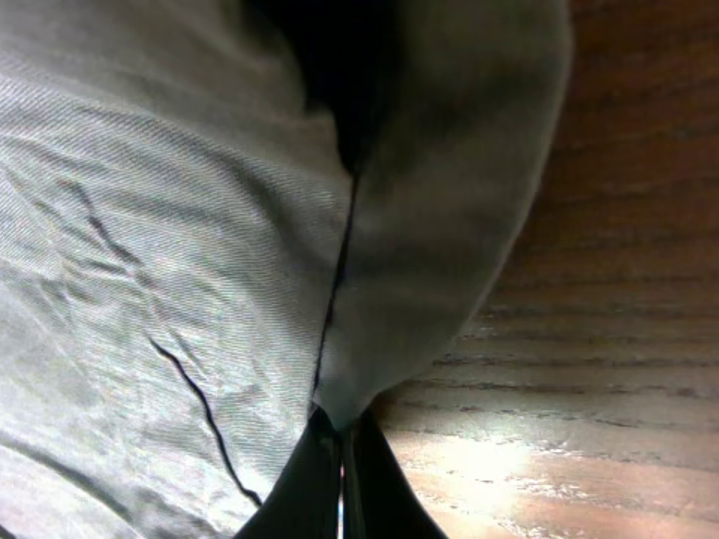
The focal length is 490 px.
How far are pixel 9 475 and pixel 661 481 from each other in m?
0.215

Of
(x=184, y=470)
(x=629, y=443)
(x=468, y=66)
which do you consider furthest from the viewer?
(x=184, y=470)

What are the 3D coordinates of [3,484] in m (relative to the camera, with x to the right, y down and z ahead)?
(-0.143, 0.086, 0.190)

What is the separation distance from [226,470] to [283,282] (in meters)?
0.064

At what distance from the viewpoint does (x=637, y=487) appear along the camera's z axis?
3.14 inches

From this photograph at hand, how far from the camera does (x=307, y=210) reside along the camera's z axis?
0.072 m

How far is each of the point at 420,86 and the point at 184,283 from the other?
2.17 inches

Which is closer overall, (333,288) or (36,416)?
(333,288)

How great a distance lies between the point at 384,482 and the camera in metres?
0.064

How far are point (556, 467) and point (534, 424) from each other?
11mm

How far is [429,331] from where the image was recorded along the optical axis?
0.076 meters

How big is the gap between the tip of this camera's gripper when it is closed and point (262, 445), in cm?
2.2

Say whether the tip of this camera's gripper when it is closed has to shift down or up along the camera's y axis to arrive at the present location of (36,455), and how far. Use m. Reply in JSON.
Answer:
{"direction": "down", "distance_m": 0.030}

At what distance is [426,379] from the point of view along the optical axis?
83 mm

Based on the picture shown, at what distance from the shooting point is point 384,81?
0.060 meters

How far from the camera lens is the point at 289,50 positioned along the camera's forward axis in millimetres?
60

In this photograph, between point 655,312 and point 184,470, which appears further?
point 184,470

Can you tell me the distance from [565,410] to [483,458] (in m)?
0.020

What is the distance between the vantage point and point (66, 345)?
115mm

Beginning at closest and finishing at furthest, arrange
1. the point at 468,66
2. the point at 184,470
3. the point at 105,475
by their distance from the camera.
the point at 468,66 → the point at 184,470 → the point at 105,475

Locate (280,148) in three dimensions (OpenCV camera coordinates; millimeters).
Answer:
(-11, -17, 68)

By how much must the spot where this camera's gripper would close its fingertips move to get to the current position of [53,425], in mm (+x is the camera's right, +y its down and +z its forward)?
(-91, 14, 50)

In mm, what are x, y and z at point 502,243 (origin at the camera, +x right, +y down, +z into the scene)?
(19, -3, 65)

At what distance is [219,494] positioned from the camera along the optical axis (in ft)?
0.421

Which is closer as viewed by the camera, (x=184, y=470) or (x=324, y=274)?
(x=324, y=274)

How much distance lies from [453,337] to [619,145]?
0.036 metres

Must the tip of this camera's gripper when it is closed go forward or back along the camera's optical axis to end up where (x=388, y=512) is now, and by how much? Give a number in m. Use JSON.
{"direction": "back", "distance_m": 0.037}
